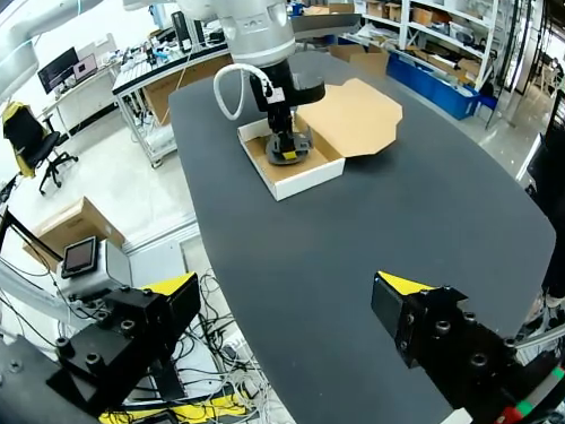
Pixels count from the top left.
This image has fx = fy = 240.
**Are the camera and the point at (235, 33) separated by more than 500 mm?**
no

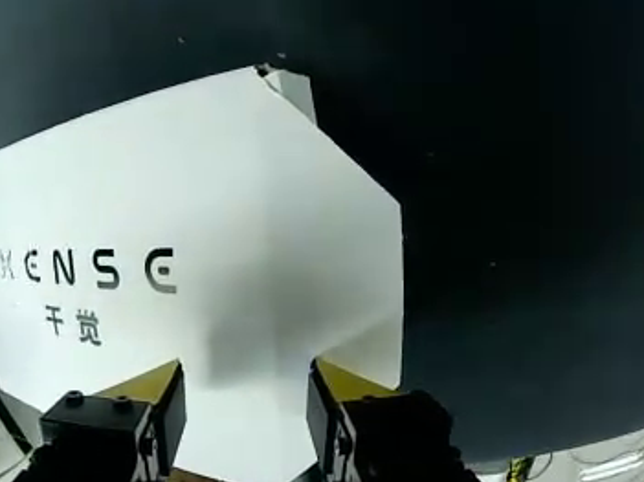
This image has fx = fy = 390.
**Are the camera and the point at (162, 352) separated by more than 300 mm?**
no

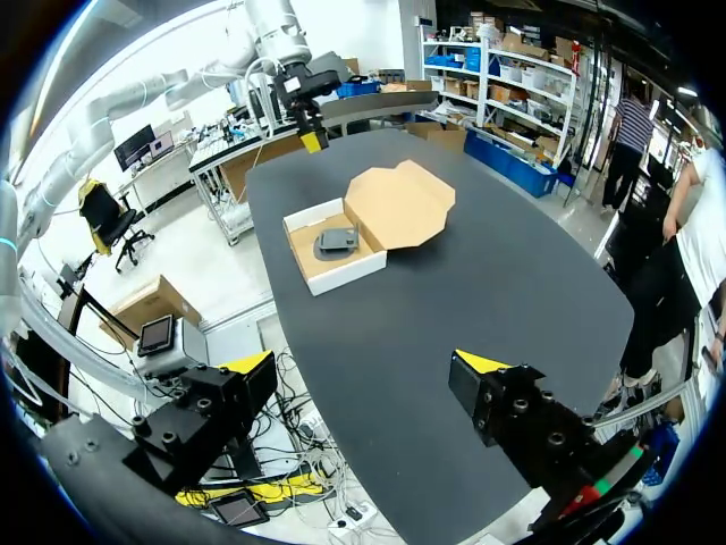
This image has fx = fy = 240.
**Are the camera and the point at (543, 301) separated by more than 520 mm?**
no

